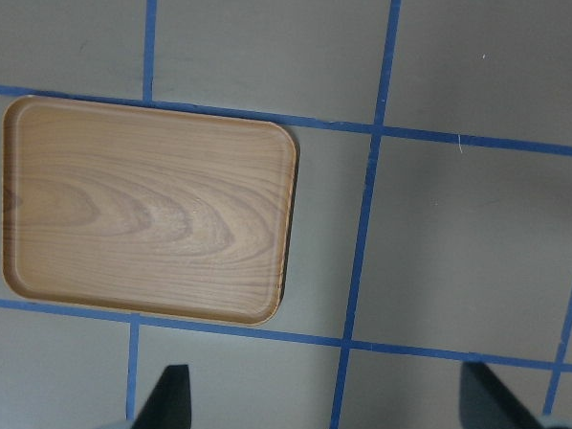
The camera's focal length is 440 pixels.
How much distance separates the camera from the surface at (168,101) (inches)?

18.3 in

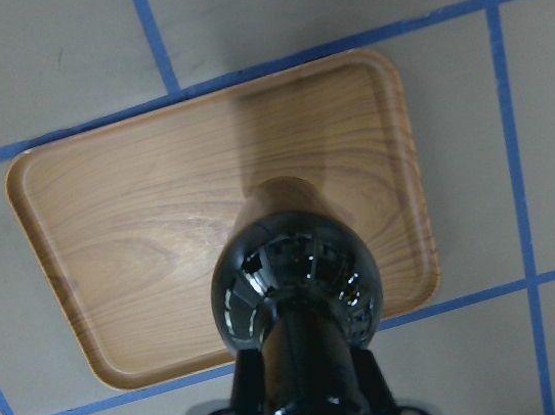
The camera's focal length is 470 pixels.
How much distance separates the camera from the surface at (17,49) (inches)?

13.3 in

